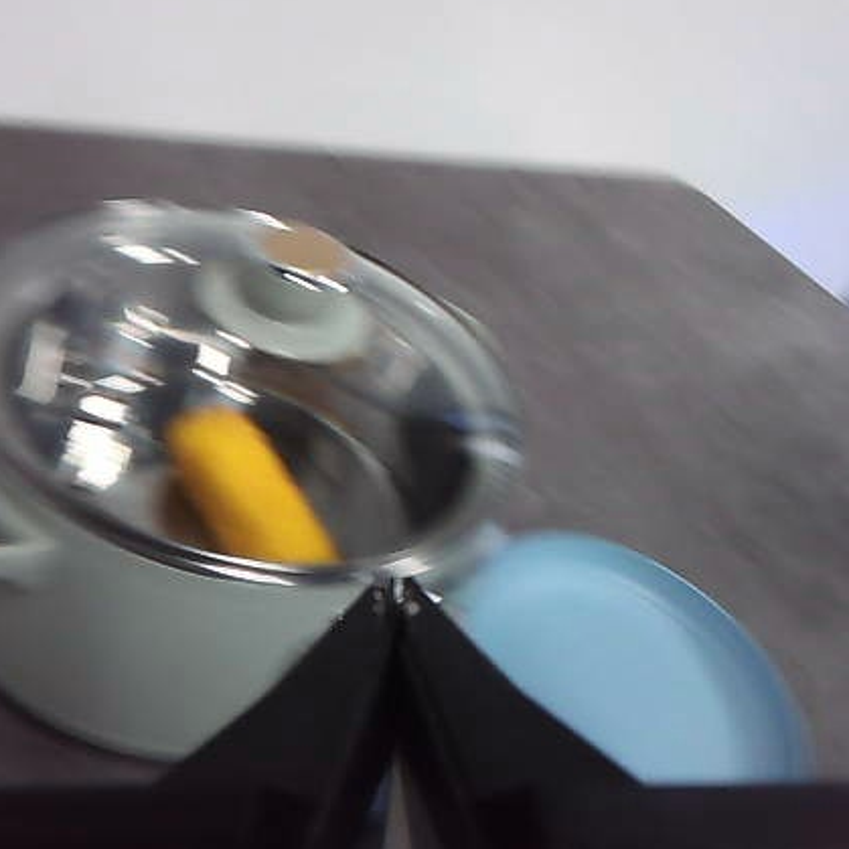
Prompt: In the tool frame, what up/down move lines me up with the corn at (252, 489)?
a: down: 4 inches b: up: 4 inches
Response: a

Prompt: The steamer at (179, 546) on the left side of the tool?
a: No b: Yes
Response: b

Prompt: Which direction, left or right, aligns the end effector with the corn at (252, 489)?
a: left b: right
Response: a

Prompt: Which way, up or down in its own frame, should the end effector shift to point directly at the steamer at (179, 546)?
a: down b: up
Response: a

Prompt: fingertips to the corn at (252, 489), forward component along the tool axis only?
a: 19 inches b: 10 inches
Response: b

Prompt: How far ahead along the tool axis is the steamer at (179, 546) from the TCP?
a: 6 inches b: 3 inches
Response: a

